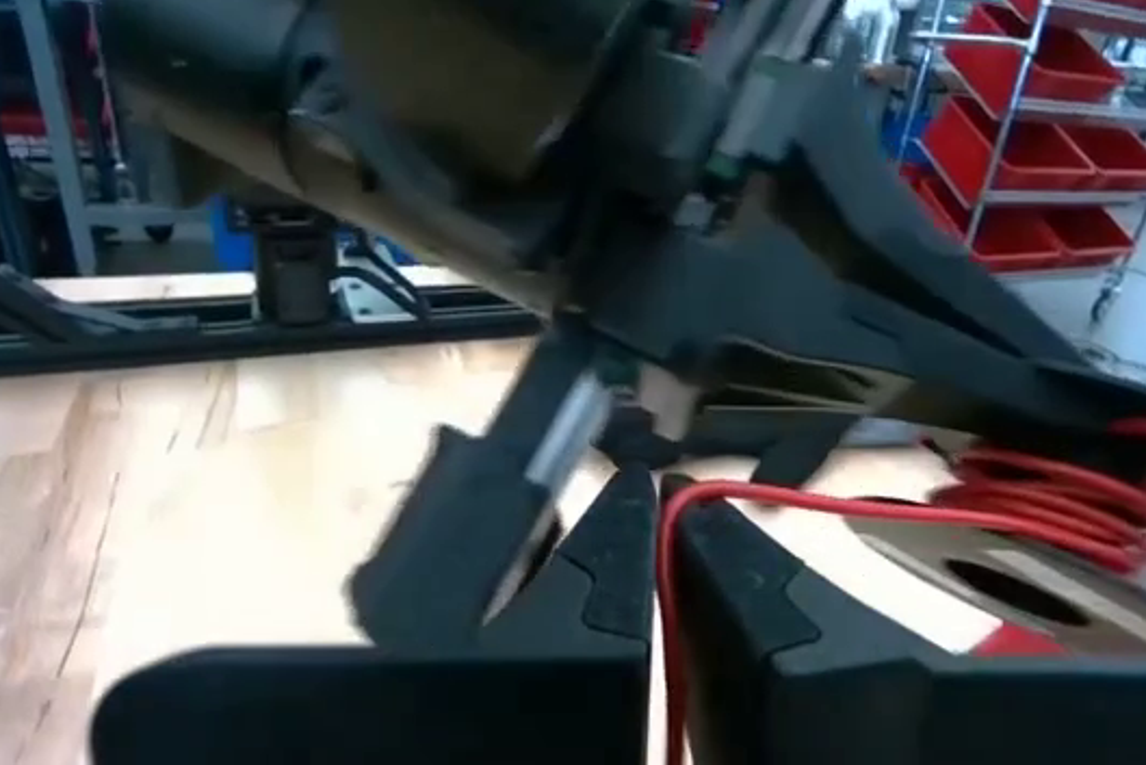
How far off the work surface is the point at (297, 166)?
191 mm.
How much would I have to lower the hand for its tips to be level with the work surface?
158 mm.
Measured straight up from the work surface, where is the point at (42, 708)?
0 mm.
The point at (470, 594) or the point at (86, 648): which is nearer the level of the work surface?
The point at (86, 648).
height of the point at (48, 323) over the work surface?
31 mm.
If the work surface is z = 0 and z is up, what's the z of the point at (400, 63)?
215 mm.
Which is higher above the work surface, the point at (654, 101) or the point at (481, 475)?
The point at (654, 101).
